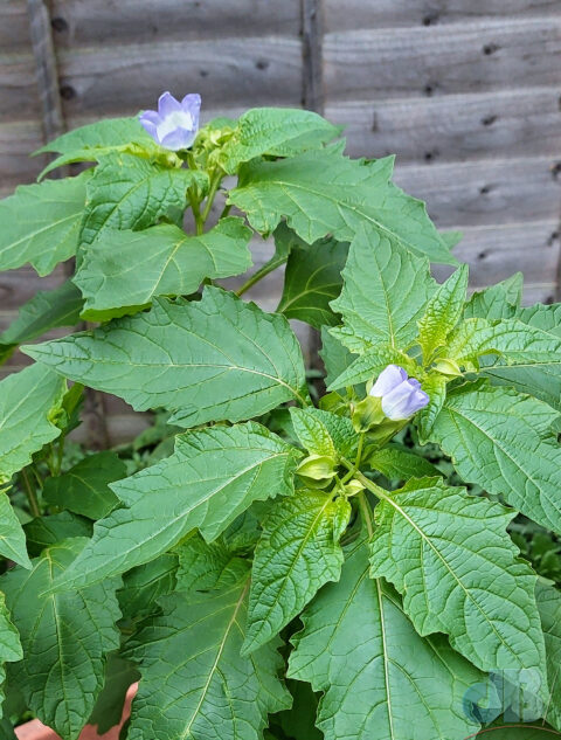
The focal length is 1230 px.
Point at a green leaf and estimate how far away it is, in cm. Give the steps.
Location: (189, 359)
Endpoints: (23, 350), (302, 361)
Span in the image = √((302 - 23)² + (361 - 350)²) = 279 px
Actual span ≈ 17.1 cm
Depth = focal length × actual span / span in the image = 1230 × 17.1 / 279 = 75.4 cm
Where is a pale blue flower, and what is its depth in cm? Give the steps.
Location: (173, 120)
Endpoints: (152, 137), (200, 101)
Span in the image = √((200 - 152)² + (137 - 101)²) = 60 px
Actual span ≈ 4.0 cm
Depth = focal length × actual span / span in the image = 1230 × 4.0 / 60 = 82.0 cm
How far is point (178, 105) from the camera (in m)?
0.811
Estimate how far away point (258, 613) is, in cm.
67.8
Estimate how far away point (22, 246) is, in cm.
83.3
